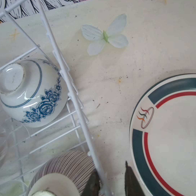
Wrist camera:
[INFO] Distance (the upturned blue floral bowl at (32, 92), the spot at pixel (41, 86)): 1.4 centimetres
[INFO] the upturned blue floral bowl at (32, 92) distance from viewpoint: 18.2 centimetres
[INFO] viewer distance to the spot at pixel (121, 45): 24.9 centimetres
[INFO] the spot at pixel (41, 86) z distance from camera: 18.6 centimetres
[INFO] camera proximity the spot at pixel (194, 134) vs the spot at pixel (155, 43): The spot at pixel (194, 134)
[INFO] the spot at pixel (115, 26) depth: 26.8 centimetres
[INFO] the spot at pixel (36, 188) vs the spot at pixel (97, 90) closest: The spot at pixel (36, 188)
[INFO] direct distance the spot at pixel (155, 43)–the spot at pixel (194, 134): 16.8 centimetres
